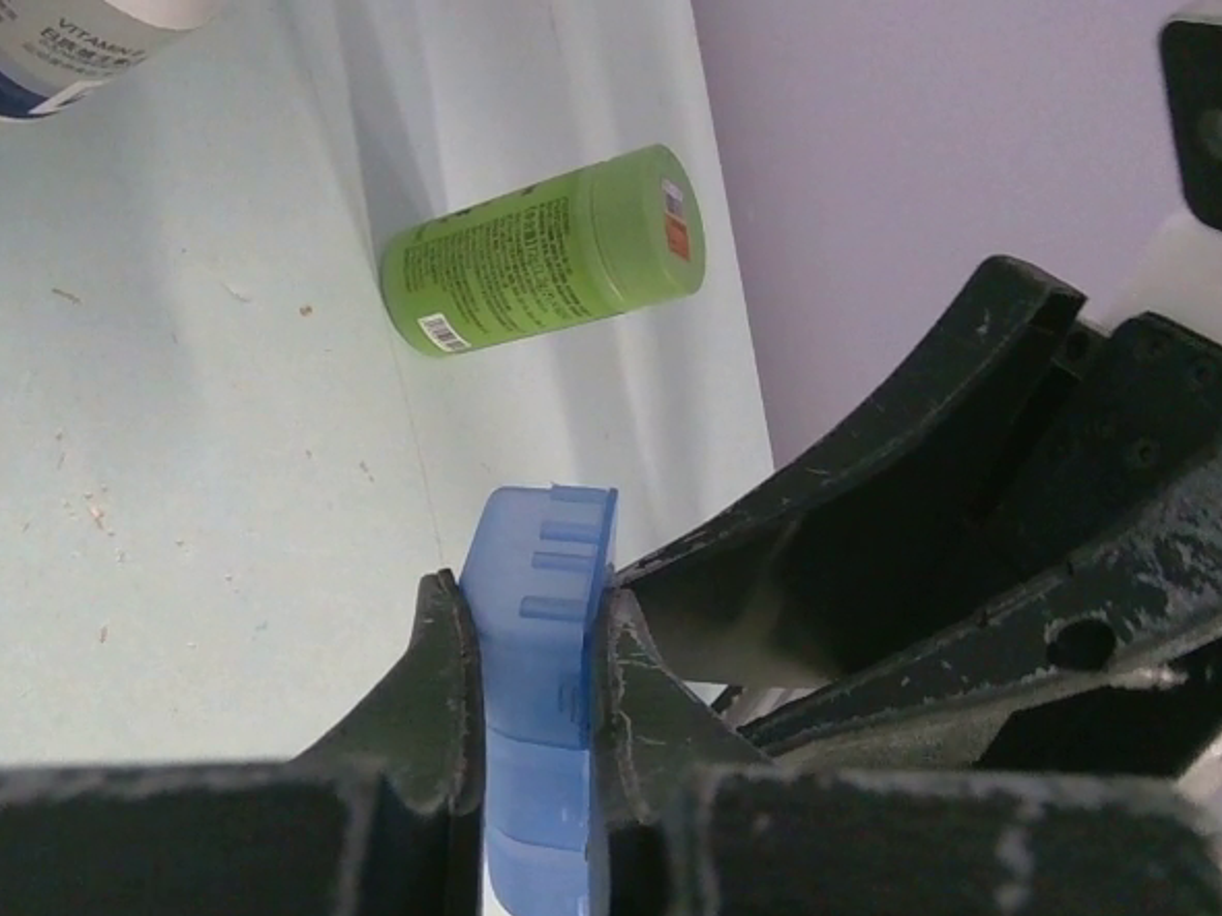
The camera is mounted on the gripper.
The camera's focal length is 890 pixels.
Length of the bottle at x=575, y=249 (longest side), in centimetres?
Answer:
roughly 11.4 cm
Could a parallel gripper set to 11 cm close around the bottle at x=575, y=249?
Answer:
yes
